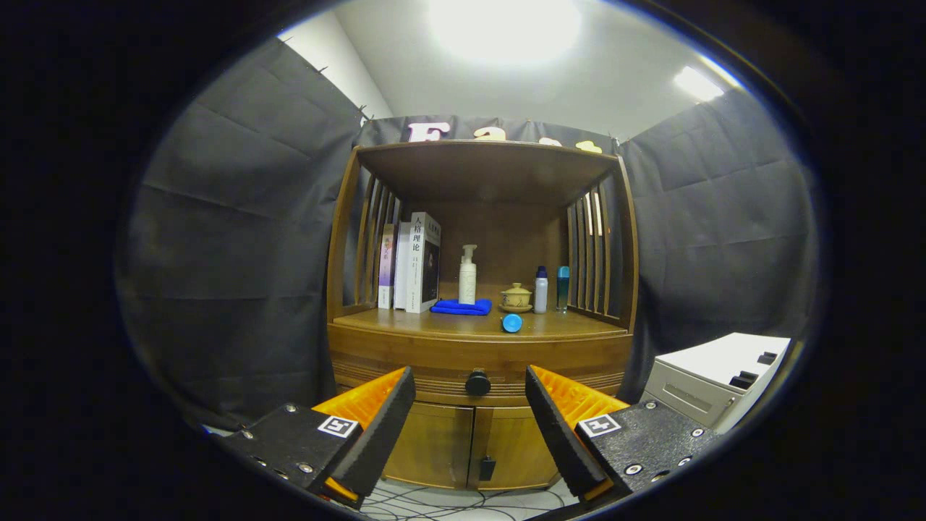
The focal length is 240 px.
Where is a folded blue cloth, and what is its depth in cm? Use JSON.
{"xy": [461, 307], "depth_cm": 53.7}
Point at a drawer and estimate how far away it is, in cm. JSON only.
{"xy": [405, 358], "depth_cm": 33.0}
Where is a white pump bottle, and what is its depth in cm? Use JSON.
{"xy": [468, 276], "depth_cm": 59.0}
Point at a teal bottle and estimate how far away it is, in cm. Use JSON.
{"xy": [563, 288], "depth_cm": 60.0}
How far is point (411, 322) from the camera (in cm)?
40.6
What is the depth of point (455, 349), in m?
0.33
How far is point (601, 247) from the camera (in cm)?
49.0
